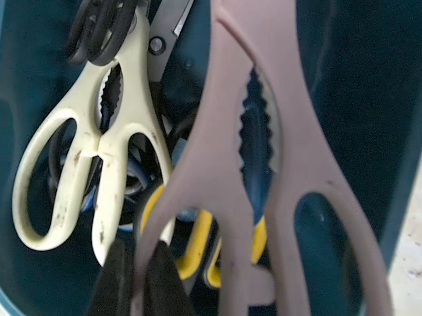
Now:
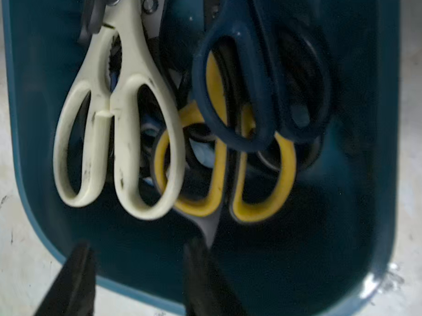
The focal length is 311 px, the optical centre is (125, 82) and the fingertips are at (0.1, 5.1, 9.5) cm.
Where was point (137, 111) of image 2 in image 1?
[127, 159]
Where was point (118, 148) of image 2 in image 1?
[103, 198]
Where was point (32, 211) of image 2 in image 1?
out of view
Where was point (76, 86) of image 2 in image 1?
[58, 111]
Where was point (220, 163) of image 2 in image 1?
[202, 230]
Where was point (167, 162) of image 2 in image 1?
[151, 222]
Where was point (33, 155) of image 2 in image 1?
out of view
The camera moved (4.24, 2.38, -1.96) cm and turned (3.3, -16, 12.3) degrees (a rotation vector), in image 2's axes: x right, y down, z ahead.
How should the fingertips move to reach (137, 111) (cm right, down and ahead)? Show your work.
Match in image 1: (127, 159)
Lens distortion: small
Without the rotation = (127, 159) rotated by (-3.3, 16, -12.3) degrees = (236, 171)
Shift in x = 236 - 137 = 99 px
Pixels from centre = 236 - 125 = 111 px
Depth = (focal length · move right - pixels from centre · move ahead) / shift = (311 · 4.24 - 111 · (-1.96)) / 99 = (1318.64 - (-217.56)) / 99 = 1536.2 / 99 = 15.5 cm
Right of the camera = (x - centre x) · depth / focal length = (137 - 125) · 15.5 / 311 = 0.6 cm
Down from the camera = (y - centre y) · depth / focal length = (111 - 82) · 15.5 / 311 = 1.4 cm
Offset = (right, down, depth) - fingertips = (0.6, 1.4, 15.5) - (0.1, 5.1, 9.5) = (0.5, -3.7, 6.0) cm
Between the fingers? no
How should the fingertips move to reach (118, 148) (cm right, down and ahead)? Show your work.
Match in image 1: (103, 198)
Lens distortion: small
Without the rotation = (103, 198) rotated by (-3.3, 16, -12.3) degrees = (220, 215)
Shift in x = 220 - 118 = 102 px
Pixels from centre = 220 - 125 = 95 px
Depth = (focal length · move right - pixels from centre · move ahead) / shift = (311 · 4.24 - 95 · (-1.96)) / 102 = (1318.64 - (-186.2)) / 102 = 1504.84 / 102 = 14.8 cm
Right of the camera = (x - centre x) · depth / focal length = (118 - 125) · 14.8 / 311 = -0.3 cm
Down from the camera = (y - centre y) · depth / focal length = (148 - 82) · 14.8 / 311 = 3.1 cm
Offset = (right, down, depth) - fingertips = (-0.3, 3.1, 14.8) - (0.1, 5.1, 9.5) = (-0.4, -2.0, 5.3) cm
Between the fingers? no
